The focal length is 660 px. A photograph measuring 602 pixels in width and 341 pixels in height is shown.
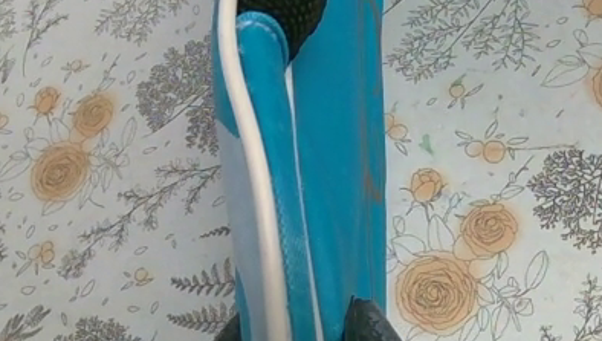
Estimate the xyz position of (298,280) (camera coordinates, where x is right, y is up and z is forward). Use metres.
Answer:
(0.000, -0.015, 0.087)

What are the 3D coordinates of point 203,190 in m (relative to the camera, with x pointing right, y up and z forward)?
(-0.054, -0.012, 0.372)

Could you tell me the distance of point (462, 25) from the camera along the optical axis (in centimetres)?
37.6

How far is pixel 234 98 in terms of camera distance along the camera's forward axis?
0.302 feet

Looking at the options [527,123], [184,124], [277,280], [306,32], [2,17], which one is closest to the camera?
[277,280]

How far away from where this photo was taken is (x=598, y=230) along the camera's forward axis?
0.306m

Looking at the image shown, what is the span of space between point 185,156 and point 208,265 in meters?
0.069

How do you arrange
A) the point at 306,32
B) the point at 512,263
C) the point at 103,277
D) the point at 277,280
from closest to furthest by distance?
the point at 277,280
the point at 306,32
the point at 512,263
the point at 103,277

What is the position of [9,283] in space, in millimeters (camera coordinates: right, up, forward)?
(-168, -66, 379)

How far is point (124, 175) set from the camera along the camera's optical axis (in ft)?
1.283

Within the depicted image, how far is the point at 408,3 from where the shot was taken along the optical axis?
0.391m

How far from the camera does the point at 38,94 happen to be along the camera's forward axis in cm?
43.7

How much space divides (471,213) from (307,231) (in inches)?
9.54

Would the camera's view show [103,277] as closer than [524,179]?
No

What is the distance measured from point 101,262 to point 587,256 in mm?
256

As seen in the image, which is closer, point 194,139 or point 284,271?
point 284,271

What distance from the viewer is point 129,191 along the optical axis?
0.385m

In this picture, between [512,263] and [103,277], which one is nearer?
[512,263]

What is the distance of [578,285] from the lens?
0.976 ft

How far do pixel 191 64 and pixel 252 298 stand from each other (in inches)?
13.40

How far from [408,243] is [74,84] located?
0.796 ft

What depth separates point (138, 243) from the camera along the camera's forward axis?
369 mm
